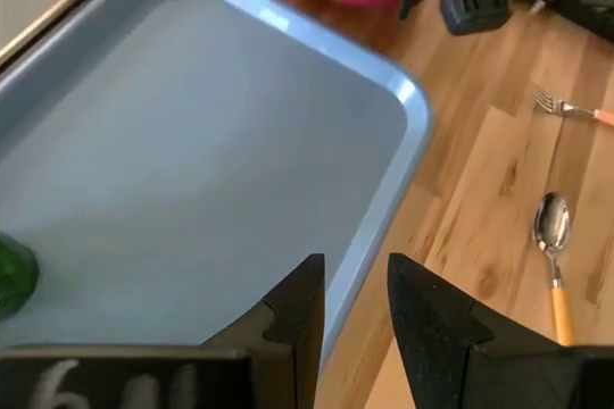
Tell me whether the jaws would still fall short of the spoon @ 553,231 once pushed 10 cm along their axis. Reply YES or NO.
YES.
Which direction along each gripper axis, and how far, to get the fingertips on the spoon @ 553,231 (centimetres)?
Right 22.1 cm, then down 9.5 cm, then forward 24.8 cm.
